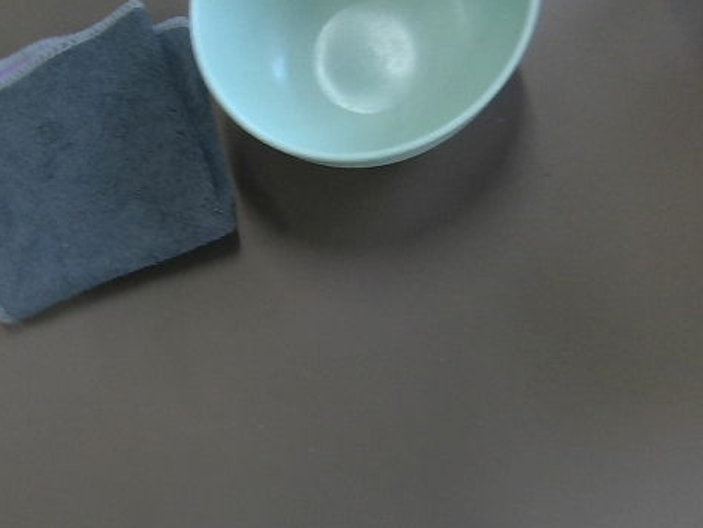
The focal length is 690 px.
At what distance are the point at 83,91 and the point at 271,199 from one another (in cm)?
10.7

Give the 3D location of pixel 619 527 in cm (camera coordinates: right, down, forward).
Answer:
(10.3, 10.1, 26.6)

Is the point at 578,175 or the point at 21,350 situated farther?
the point at 21,350

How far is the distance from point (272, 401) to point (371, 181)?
104mm

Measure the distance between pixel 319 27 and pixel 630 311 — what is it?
0.182m

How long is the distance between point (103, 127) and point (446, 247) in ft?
0.548

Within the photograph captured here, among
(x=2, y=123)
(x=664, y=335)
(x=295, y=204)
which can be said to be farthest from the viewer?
(x=2, y=123)

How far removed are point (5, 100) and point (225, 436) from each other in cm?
19.7

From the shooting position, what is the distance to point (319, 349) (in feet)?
0.959

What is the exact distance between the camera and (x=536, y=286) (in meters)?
0.286

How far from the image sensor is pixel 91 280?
1.020 ft

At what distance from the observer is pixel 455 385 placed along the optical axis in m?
0.283

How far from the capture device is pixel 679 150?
289 mm

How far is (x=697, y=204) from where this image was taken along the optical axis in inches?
11.23

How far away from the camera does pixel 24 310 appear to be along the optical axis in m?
0.315

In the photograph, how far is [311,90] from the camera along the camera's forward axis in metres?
0.311

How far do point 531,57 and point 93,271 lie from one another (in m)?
0.216

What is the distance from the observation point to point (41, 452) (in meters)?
0.302

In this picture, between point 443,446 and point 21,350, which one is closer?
point 443,446

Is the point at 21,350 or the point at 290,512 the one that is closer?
the point at 290,512

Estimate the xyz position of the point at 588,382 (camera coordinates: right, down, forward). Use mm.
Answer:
(94, 47, 278)

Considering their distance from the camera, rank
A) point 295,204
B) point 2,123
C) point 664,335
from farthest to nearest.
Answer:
point 2,123, point 295,204, point 664,335

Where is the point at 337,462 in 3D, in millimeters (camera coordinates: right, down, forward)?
(-6, 83, 284)
